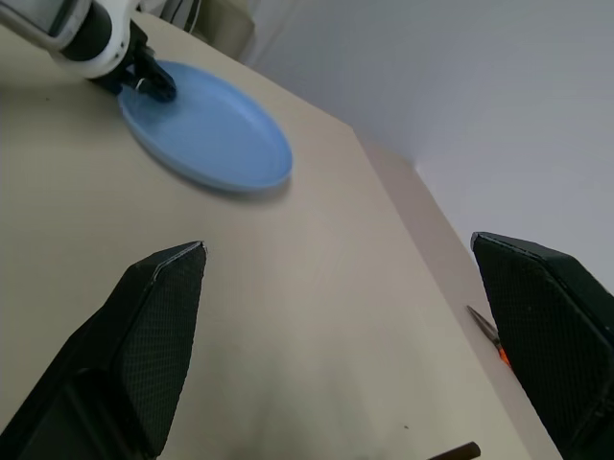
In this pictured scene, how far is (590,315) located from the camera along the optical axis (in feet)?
0.204

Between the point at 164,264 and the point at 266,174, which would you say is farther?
the point at 266,174

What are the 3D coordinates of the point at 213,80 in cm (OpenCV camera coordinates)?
(-10.9, -18.5, 46.5)

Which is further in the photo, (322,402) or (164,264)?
(322,402)

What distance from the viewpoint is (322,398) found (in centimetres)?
27.3

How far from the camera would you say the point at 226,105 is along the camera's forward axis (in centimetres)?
47.4

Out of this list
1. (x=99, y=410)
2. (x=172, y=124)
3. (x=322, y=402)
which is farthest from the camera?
(x=172, y=124)

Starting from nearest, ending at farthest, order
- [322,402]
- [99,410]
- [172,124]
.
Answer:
1. [99,410]
2. [322,402]
3. [172,124]

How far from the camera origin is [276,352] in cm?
27.6

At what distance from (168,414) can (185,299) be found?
2.4cm

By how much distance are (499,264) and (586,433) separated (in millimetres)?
36

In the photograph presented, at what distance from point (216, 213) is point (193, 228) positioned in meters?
0.036

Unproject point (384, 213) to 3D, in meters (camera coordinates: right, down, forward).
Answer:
(0.125, -0.025, 0.578)

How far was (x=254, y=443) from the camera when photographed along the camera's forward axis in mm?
222

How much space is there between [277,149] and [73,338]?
0.426 meters

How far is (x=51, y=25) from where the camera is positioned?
23.7 cm

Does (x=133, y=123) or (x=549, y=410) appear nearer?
(x=549, y=410)

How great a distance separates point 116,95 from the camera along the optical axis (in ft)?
1.148

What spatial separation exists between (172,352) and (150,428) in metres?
0.015

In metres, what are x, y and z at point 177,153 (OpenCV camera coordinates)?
(-0.114, -0.070, 0.349)

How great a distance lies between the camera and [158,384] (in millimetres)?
70

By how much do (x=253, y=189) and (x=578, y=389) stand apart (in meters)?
0.340

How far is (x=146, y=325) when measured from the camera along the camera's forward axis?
0.213 feet
